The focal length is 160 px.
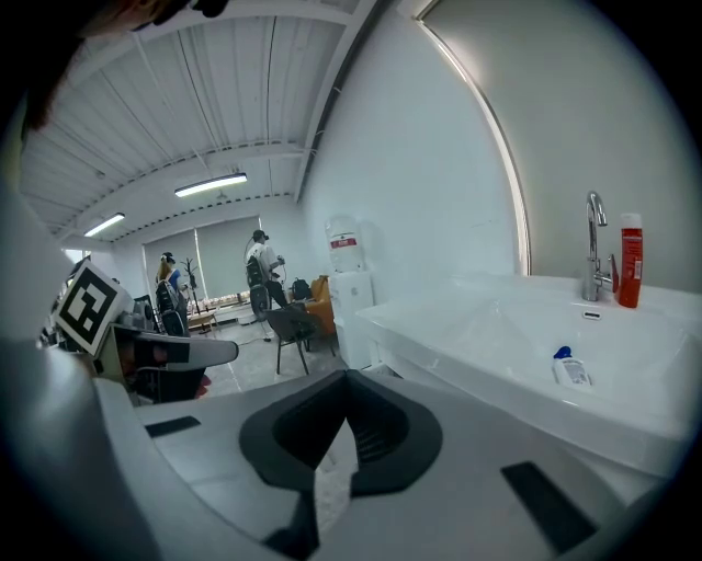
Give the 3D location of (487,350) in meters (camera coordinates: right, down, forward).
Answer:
(0.196, 0.092, 0.187)

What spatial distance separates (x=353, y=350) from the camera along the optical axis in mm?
1318

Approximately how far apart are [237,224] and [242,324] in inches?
89.44

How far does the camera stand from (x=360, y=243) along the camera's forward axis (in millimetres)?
1359

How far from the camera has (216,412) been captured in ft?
0.15

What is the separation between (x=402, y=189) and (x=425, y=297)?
27.89 inches

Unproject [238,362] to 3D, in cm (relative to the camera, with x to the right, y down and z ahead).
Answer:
(-133.3, 92.4, 169.0)

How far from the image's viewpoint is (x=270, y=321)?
1.32 m

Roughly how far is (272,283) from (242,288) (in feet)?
5.69

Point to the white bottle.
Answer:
(568, 370)

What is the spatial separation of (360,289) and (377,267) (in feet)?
0.72

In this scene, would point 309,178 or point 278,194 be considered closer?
point 309,178

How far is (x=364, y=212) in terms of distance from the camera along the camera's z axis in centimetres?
127.9

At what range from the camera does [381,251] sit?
1.18 metres

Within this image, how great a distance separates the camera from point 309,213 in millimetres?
2901

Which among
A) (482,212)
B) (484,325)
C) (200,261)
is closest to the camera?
(484,325)

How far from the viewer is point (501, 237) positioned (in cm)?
46.8

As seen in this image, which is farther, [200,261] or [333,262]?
[200,261]
